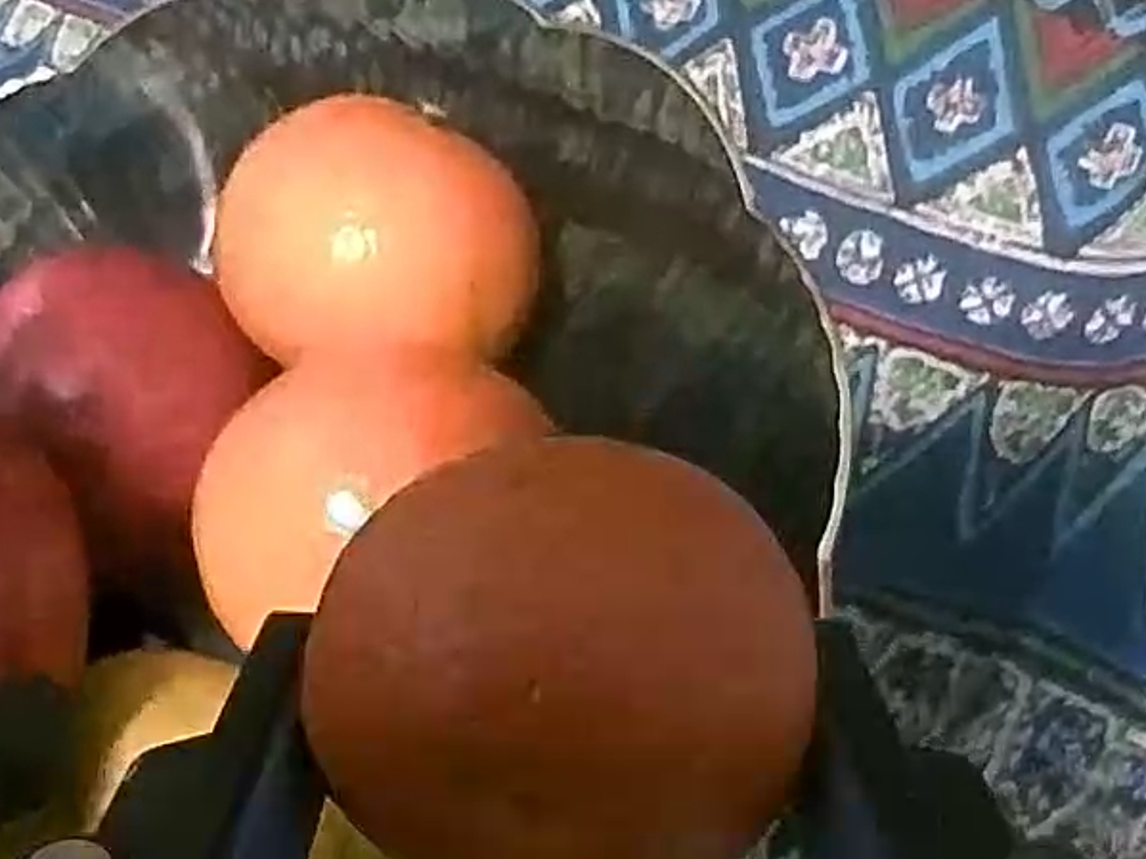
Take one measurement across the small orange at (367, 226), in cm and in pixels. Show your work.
Physical size ≈ 6.1 cm
Opposite edges: (214, 228), (534, 225)
Size in pixels = sqrt((534 - 214)^2 + (228 - 225)^2) = 320 px
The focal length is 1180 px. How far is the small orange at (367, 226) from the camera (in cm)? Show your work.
Distance from the camera = focal length * physical size / size in pixels = 1180 * 6.1 / 320 = 22.5 cm
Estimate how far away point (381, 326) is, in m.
0.21
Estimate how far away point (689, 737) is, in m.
0.09
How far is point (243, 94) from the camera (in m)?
0.28
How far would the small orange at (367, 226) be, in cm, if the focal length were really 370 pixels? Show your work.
Distance from the camera = focal length * physical size / size in pixels = 370 * 6.1 / 320 = 7.1 cm
